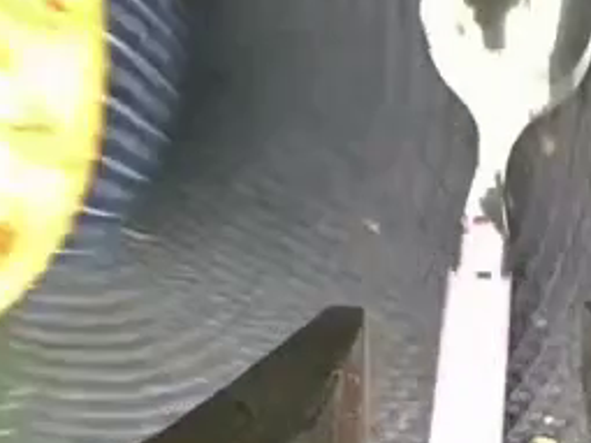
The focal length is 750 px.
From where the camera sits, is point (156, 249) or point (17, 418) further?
point (17, 418)

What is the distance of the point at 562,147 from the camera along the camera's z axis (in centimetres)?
13.9

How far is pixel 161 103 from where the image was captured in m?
0.169

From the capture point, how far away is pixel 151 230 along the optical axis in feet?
0.587

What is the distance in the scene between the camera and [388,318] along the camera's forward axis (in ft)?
0.530

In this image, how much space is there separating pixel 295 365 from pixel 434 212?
0.077m

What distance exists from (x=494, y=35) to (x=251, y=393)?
0.086 meters

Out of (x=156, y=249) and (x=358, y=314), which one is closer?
(x=358, y=314)

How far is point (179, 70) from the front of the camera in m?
0.166

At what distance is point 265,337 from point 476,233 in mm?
55

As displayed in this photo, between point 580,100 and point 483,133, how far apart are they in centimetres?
1.9

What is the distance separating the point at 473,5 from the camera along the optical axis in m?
0.132

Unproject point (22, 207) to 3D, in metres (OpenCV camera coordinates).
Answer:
(-0.047, -0.003, 0.140)

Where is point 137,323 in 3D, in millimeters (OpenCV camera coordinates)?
(-36, 24, 187)

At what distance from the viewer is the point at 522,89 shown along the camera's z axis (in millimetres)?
135

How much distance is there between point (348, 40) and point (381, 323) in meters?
0.060

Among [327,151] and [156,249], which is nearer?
[327,151]

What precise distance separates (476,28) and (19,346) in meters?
0.139

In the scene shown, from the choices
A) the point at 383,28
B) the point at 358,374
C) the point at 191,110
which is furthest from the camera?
the point at 191,110

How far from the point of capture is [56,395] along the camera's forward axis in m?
0.202

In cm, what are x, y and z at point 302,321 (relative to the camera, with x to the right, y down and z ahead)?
(0.2, 2.2, 17.0)

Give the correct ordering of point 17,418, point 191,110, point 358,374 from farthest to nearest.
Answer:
point 17,418
point 191,110
point 358,374

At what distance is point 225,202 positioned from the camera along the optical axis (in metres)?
0.170
